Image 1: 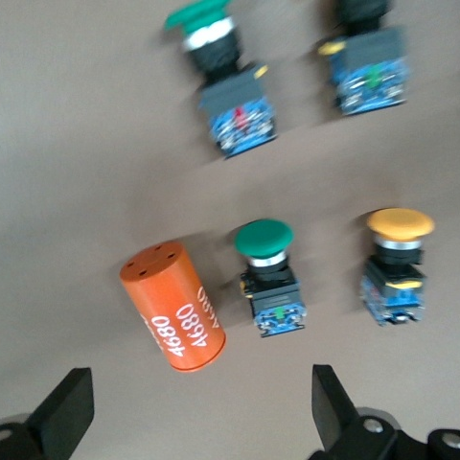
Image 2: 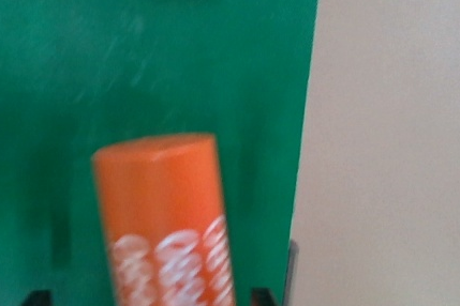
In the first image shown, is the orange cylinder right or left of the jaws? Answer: left
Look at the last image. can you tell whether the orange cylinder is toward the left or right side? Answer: left
